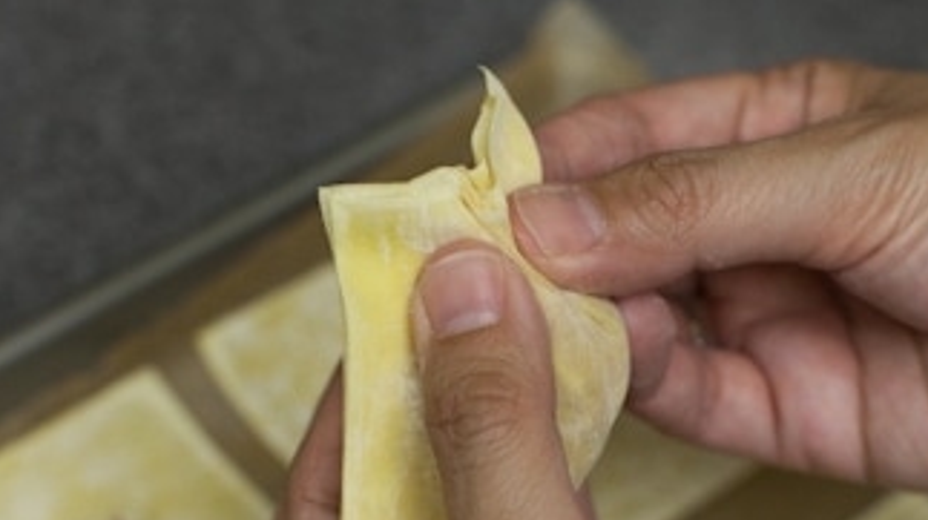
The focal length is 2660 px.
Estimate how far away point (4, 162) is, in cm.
54.9
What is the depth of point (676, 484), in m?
0.51
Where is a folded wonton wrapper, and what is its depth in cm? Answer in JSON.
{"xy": [392, 406], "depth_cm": 39.1}
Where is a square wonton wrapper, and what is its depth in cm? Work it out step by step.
Location: (311, 346)
Endpoints: (202, 334), (708, 501)
Apparent size = √((708 - 202)² + (501 - 334)²) = 533 px
True size ≈ 10.2 cm
Distance = focal length · true size / apparent size = 2660 · 10.2 / 533 = 50.9 cm
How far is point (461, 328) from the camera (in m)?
0.38
